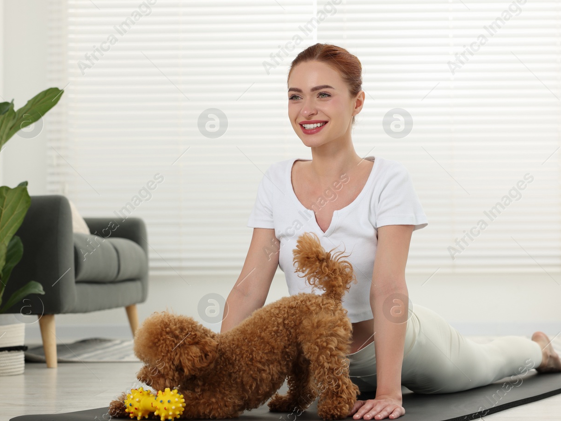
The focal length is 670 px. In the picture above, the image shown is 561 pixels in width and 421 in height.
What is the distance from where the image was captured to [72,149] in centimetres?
444

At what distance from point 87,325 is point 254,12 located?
231 centimetres

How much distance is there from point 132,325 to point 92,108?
5.09 ft

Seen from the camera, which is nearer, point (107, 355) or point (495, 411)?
point (495, 411)

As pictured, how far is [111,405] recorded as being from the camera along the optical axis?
152 centimetres

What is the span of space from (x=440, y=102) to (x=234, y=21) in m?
1.46

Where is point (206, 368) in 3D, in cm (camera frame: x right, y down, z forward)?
(-15, 32, 135)

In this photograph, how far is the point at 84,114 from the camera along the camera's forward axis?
446 cm

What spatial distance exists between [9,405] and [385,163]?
3.95ft

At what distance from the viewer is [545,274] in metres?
4.21

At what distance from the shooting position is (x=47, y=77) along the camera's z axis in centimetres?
448

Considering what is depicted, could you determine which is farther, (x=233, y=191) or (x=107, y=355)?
(x=233, y=191)

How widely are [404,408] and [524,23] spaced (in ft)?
11.5

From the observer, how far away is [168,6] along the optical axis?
448 centimetres

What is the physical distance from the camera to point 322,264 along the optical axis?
142 cm

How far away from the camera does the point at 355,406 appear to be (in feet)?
4.76

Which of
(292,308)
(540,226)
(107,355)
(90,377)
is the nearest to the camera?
(292,308)

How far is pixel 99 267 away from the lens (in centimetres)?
310

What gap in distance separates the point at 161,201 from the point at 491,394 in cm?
294

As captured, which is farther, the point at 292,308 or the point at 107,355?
the point at 107,355

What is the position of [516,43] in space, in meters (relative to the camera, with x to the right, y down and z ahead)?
(1.55, -1.10, 4.35)

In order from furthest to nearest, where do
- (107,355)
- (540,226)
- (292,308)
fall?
(540,226) > (107,355) > (292,308)

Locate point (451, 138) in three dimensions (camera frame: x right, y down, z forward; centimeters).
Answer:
(111, -47, 431)
